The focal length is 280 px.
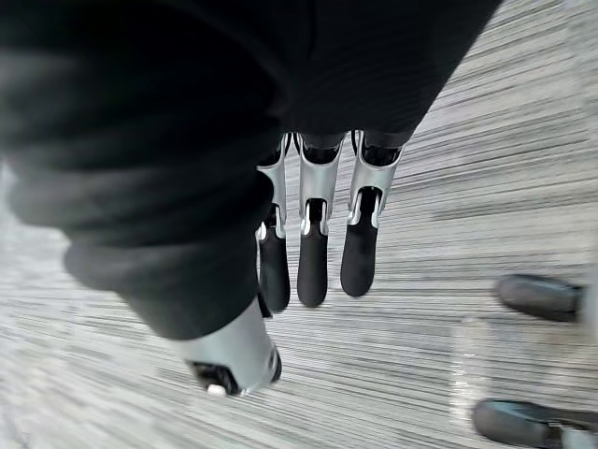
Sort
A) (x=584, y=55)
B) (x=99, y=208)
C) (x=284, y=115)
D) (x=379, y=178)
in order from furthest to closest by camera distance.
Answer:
(x=584, y=55) > (x=379, y=178) > (x=284, y=115) > (x=99, y=208)

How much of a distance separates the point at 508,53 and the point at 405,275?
18.09 inches

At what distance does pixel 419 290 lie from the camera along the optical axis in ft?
1.842

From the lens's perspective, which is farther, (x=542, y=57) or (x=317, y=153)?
(x=542, y=57)

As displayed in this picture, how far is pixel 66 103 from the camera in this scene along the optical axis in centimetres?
3.8

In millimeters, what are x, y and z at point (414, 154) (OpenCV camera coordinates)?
(256, -169, 590)

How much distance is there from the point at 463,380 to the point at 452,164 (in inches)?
15.81

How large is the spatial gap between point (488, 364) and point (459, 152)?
392 millimetres

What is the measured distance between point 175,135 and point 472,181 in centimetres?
60.5

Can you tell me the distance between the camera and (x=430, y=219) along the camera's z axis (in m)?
0.560

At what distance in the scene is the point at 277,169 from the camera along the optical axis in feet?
0.400

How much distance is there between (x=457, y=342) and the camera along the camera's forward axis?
522 mm

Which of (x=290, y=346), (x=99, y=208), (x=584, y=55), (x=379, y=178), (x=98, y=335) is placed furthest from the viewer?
(x=98, y=335)

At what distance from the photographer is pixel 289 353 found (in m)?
0.704

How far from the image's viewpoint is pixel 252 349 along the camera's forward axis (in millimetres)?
76

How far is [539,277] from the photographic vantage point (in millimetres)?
451

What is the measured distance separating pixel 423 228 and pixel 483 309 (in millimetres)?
176

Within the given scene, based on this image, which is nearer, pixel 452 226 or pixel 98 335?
pixel 452 226

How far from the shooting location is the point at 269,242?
0.131m

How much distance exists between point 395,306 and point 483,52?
0.528 metres

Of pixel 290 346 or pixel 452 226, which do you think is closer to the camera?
pixel 452 226

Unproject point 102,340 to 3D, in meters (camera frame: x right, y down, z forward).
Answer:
(-0.834, 0.463, 1.244)

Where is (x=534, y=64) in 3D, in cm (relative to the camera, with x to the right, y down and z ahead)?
(43.5, -30.8, 49.8)
